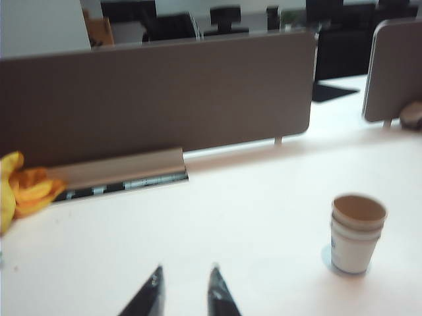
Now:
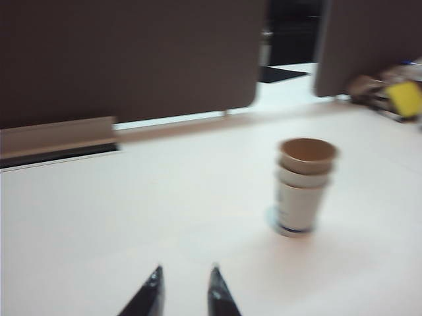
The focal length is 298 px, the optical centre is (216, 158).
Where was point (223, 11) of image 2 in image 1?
[280, 53]
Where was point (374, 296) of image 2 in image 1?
out of view
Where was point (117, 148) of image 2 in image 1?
[185, 177]
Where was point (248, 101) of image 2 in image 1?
[301, 129]
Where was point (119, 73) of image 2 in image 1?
[187, 111]
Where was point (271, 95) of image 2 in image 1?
[323, 117]
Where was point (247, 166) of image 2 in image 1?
[302, 201]
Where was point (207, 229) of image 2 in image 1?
[270, 264]
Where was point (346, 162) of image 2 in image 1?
[398, 201]
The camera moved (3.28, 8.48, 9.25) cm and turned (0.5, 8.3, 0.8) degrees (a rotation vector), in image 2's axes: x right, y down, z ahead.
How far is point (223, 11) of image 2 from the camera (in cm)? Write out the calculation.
In image 1: (280, 53)
Lens distortion: small
With the camera's turn undone = (280, 53) rotated by (-0.5, -8.3, -0.8) degrees = (234, 57)
Parallax in y = 57 − 11 = 46 px
Pixels from centre = 57 − 158 = -101 px
Depth = (focal length × move down − pixels from centre × move ahead) / parallax = (298 × 8.48 − (-101) × 9.25) / 46 = (2527.04 − (-934.25)) / 46 = 3461.29 / 46 = 75.2 cm
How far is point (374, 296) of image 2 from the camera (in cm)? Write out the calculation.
In image 1: out of view, so can't triangulate
Depth by eye ≈ 32.4 cm
